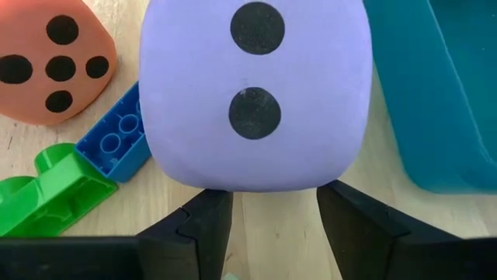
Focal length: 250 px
Question: If paper is unrolled rightward across the image from beyond both, which of the rounded purple foam die located at [256, 67] or the blue brick located at [112, 146] vanishes under it second? Return JSON.
Answer: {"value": "the rounded purple foam die"}

Question: For a person facing the camera, which one is on their right, the blue brick located at [112, 146] or the rounded purple foam die located at [256, 67]? Return JSON.
Answer: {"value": "the blue brick"}

Question: Towing the blue brick located at [112, 146] and the rounded purple foam die located at [256, 67] away from the lens together, is the blue brick located at [112, 146] the trailing one? Return JSON.
Answer: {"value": "no"}

